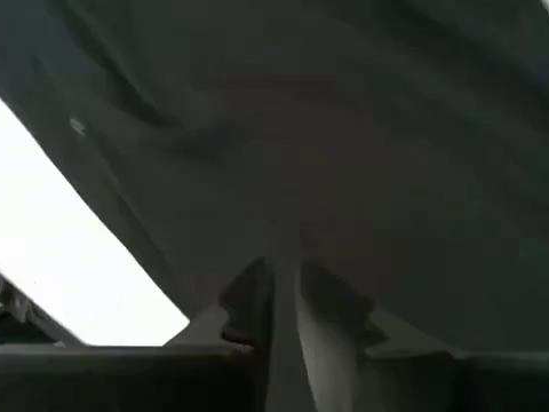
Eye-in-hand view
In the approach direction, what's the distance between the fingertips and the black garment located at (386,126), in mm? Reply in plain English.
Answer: Counting only the direction the gripper points, the black garment located at (386,126) is ahead of the jaw tips by 97 mm.
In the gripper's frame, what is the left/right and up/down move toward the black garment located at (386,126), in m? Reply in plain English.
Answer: The in-plane displacement from the gripper axis to the black garment located at (386,126) amounts to 0.062 m to the right and 0.028 m up.
